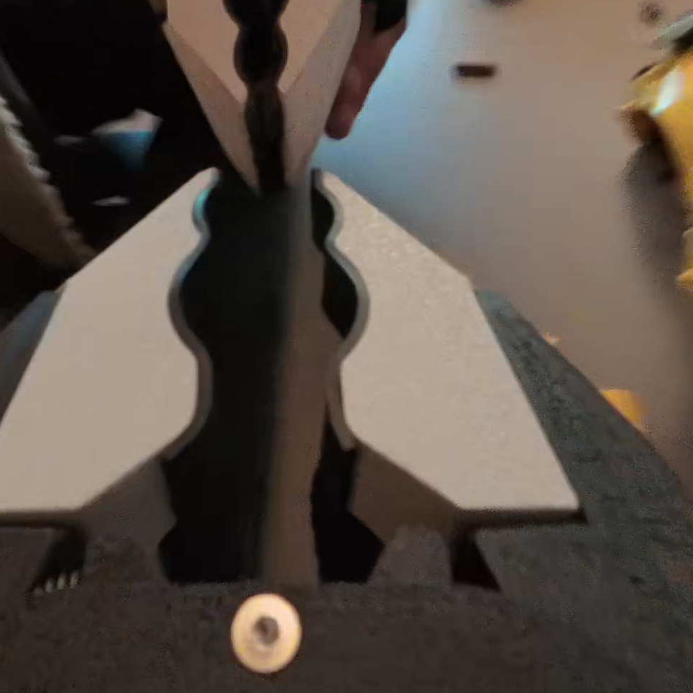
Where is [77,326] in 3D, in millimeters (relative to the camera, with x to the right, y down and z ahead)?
(-41, -3, 84)

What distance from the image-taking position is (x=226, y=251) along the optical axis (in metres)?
0.255

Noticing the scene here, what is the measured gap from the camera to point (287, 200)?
28.8cm

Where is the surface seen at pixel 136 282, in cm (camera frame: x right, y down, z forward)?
(-3.5, -1.1, 9.2)

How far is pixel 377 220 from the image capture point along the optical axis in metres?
0.111

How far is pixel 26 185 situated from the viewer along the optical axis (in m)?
0.250

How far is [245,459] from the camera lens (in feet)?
0.652

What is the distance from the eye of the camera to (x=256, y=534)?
19.2 cm

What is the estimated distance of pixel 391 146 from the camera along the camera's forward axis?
0.298 metres

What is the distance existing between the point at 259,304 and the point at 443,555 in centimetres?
18.2

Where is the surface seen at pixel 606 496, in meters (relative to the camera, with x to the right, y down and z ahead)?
(0.028, 0.015, 0.073)

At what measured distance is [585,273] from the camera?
0.730 feet

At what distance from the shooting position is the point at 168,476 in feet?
0.232
